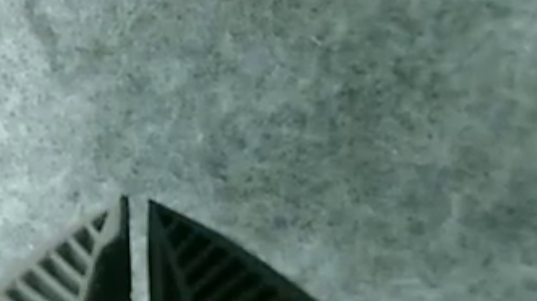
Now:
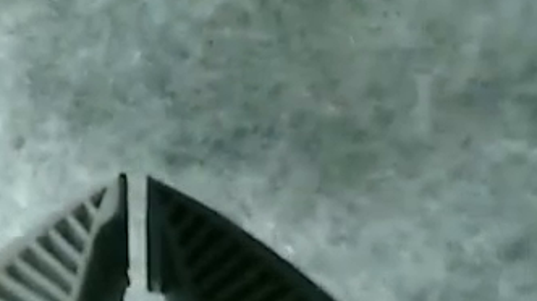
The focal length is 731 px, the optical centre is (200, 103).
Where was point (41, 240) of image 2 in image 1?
moved
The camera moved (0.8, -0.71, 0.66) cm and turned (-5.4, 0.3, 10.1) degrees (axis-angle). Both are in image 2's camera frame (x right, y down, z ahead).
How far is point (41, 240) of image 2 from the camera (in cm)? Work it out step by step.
Same point in image 1: it moved, so can't triangulate
Estimated depth: about 10.8 cm
